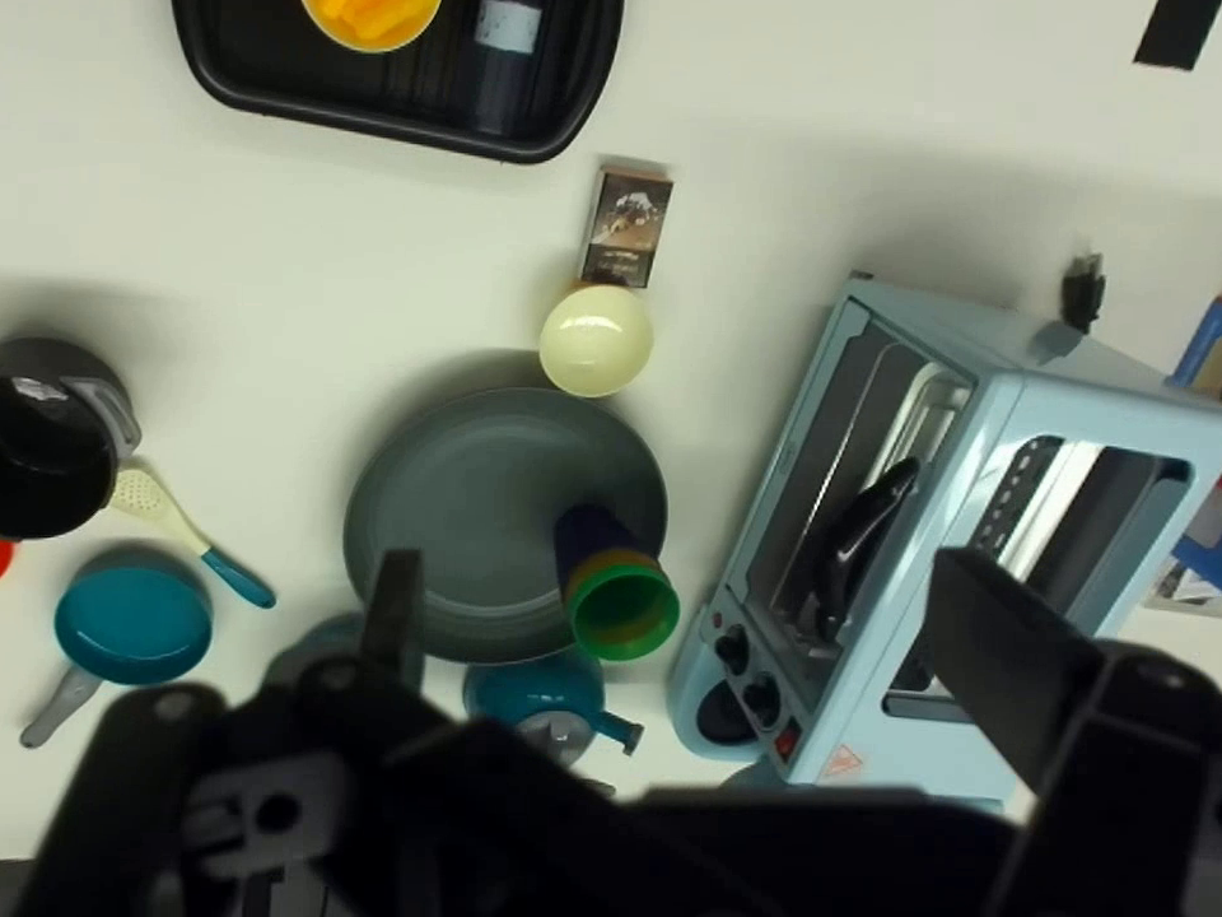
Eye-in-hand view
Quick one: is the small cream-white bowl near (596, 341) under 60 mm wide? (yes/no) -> No
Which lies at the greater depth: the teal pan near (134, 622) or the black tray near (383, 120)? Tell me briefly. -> Looks like the teal pan.
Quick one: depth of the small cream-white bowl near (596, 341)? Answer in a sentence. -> It's 657 mm away.
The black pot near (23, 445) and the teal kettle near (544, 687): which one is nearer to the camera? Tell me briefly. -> The black pot.
